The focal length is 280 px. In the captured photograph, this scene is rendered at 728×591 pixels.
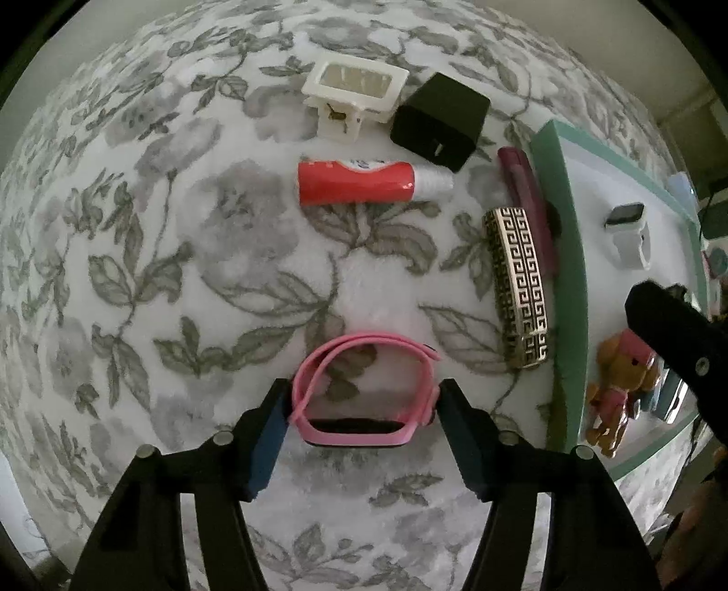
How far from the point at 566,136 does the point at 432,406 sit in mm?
192

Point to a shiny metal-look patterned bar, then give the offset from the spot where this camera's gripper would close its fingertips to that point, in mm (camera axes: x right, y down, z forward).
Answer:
[518,282], offset (74, -49, -12)

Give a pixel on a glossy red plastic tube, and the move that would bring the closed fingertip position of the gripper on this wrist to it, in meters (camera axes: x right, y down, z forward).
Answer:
(360, 182), offset (-0.001, -0.090, -0.021)

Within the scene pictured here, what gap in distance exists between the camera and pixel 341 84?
4.39 inches

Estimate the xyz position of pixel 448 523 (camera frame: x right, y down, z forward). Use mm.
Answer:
(49, 121, 121)

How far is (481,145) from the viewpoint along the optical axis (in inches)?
5.45

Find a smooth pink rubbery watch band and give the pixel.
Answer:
(364,395)

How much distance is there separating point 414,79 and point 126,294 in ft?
0.736

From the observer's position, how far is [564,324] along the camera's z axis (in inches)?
4.83

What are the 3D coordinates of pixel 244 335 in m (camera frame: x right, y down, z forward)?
(-0.055, 0.010, 0.122)

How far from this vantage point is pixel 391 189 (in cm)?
11.4

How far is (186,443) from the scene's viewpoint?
115 mm

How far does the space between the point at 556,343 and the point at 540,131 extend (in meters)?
0.133

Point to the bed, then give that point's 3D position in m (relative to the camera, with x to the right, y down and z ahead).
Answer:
(191,254), at (-0.088, -0.030, 0.122)

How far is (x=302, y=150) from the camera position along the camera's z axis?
0.426 feet

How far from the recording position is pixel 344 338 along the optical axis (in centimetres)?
11.8

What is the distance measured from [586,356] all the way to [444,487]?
0.098 meters

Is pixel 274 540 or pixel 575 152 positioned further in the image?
pixel 575 152

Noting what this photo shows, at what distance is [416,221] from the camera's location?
13.2 centimetres
